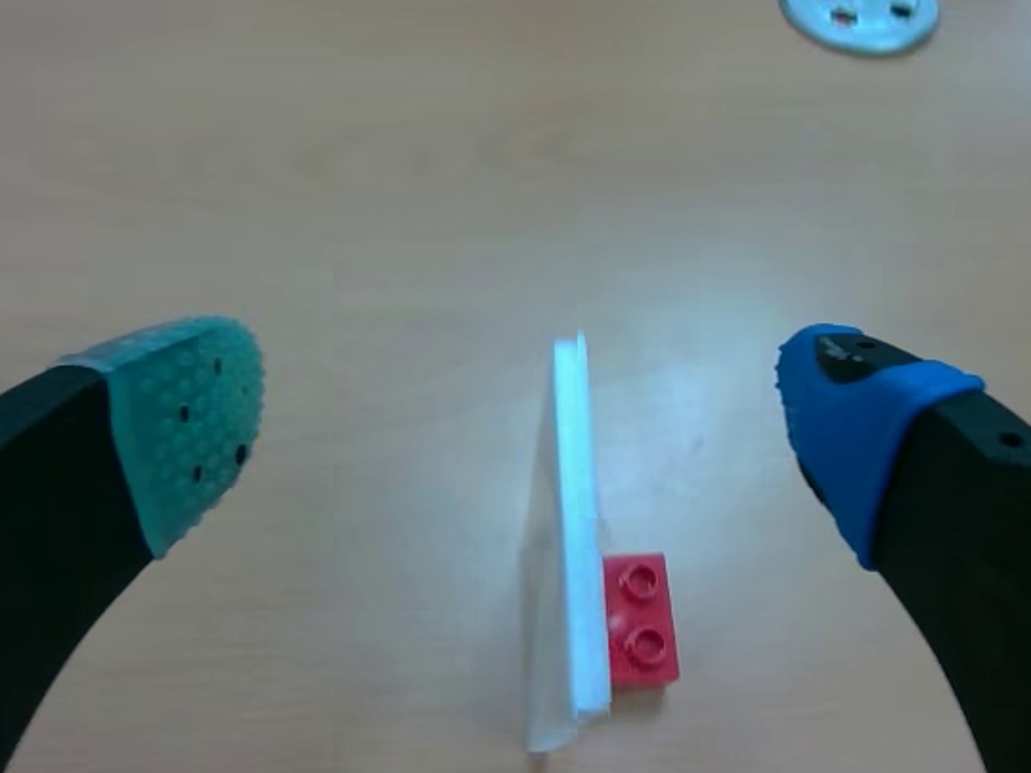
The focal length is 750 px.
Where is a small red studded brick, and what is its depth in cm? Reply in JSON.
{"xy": [637, 618], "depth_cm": 19.9}
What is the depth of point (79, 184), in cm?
29.4
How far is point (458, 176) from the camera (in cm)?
31.1
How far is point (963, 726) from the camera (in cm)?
21.2
